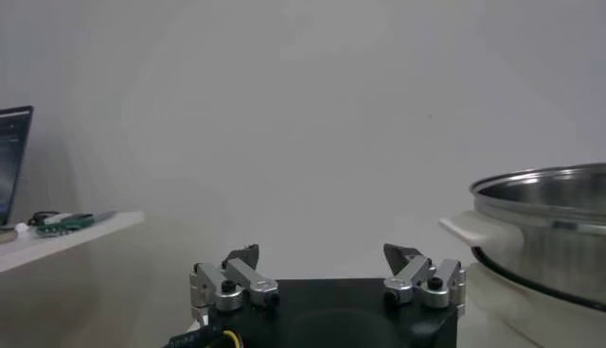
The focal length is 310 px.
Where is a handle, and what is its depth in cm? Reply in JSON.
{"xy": [476, 229], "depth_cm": 28.6}
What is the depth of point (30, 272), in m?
0.739
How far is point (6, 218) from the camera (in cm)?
61.5
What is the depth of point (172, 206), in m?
0.683
